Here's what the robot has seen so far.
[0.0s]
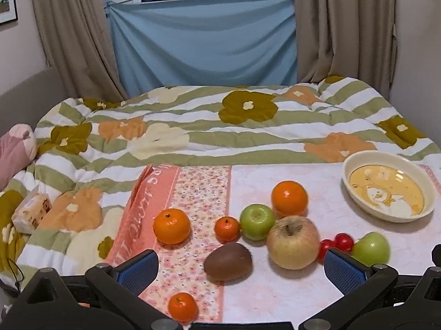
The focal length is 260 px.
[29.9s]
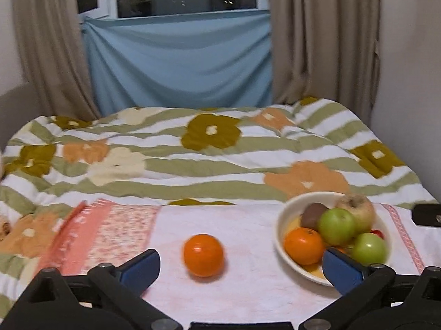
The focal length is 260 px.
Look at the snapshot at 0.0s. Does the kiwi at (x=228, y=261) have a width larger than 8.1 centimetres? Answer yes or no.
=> no
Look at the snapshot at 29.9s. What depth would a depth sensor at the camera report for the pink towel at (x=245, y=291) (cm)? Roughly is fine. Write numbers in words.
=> thirty-four centimetres
